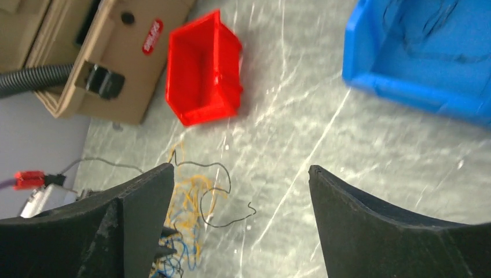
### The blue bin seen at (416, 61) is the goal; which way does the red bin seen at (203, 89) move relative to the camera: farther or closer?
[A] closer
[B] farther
A

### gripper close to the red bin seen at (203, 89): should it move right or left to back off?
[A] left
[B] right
B

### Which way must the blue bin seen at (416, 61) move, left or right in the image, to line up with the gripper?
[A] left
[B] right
A

